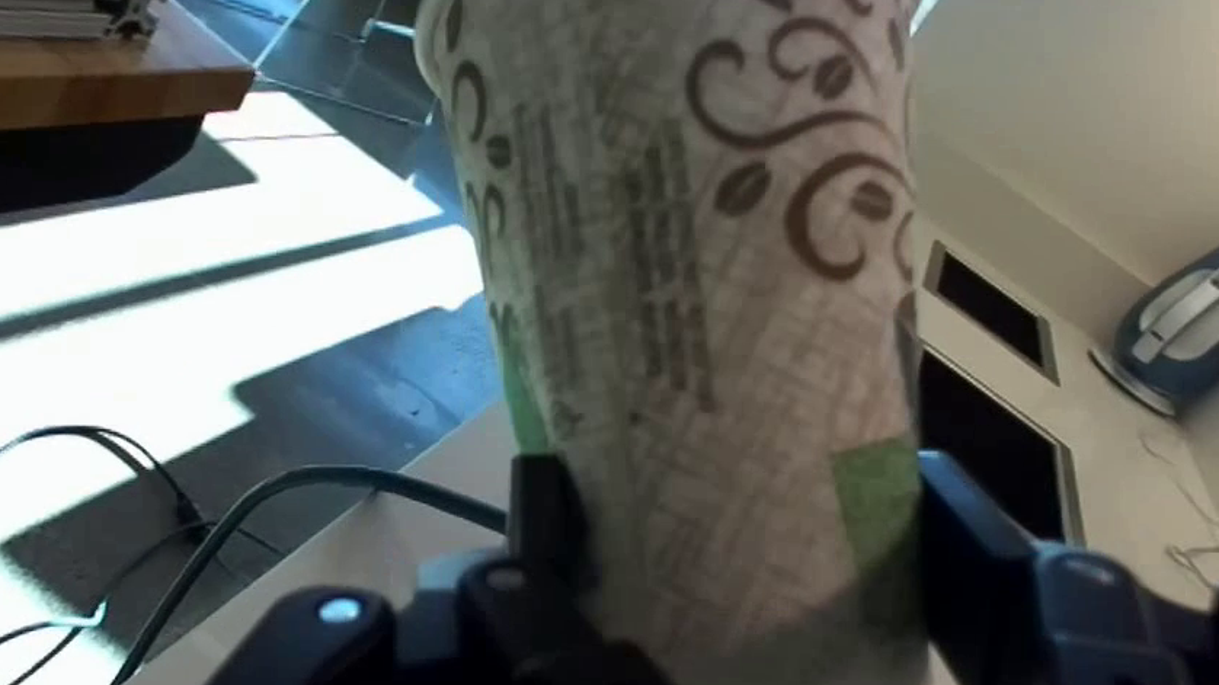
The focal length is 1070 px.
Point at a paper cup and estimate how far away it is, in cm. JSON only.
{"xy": [665, 21], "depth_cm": 13.4}
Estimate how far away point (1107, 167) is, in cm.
132.5
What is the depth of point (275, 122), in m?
2.32
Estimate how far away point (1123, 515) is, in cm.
90.0
